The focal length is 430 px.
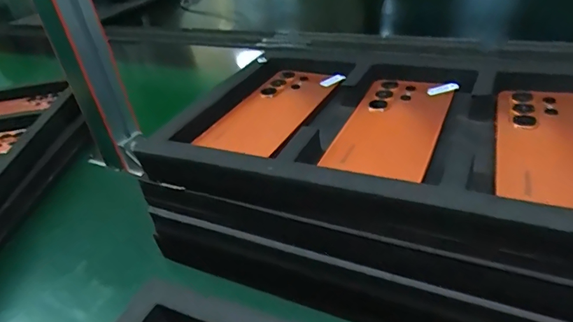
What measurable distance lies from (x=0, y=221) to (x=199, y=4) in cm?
121.7

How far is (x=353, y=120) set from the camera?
37.5 centimetres

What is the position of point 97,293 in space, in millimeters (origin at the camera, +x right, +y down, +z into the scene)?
(-175, 122, 402)

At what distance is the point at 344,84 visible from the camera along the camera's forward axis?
42.8cm

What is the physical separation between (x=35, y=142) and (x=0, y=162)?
0.063 meters

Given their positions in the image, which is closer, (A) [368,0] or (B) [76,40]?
(B) [76,40]

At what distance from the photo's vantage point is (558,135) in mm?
317

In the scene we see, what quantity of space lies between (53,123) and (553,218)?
23.36 inches

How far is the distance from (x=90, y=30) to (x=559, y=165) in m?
0.451

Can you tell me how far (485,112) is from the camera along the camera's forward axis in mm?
366

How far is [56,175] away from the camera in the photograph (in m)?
0.568

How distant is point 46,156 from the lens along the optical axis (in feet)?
1.857

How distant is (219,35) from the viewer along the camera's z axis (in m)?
0.922

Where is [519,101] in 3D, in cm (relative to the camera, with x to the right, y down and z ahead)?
(19.3, -4.9, 36.0)

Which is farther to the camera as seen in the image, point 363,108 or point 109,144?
point 109,144

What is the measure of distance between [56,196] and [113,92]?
153 mm

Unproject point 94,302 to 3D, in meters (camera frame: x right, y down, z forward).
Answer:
(-0.175, 0.129, 0.396)

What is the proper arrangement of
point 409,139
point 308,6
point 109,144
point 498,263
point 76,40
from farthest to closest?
point 308,6 > point 109,144 > point 76,40 > point 409,139 > point 498,263

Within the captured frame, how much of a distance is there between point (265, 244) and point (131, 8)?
3.806 ft

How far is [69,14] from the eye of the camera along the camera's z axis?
0.466m

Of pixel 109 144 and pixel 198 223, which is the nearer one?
pixel 198 223

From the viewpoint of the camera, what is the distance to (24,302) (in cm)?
40.9

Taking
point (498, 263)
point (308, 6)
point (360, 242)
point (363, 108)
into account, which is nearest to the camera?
point (498, 263)
